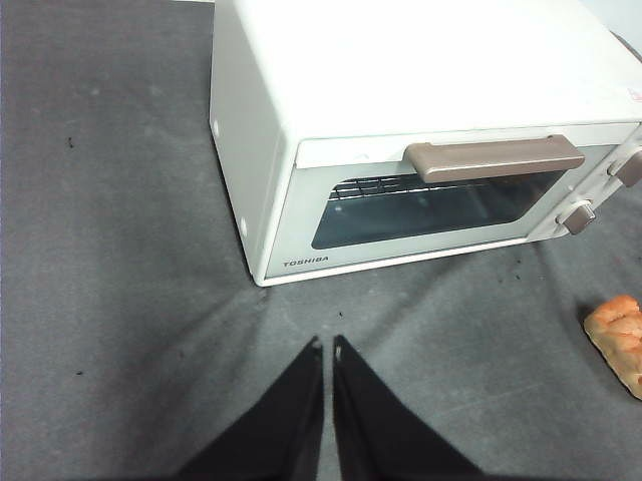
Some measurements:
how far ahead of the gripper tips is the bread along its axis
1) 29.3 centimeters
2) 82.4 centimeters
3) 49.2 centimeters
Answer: 1)
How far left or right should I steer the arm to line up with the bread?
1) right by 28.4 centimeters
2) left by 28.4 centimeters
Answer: 1)
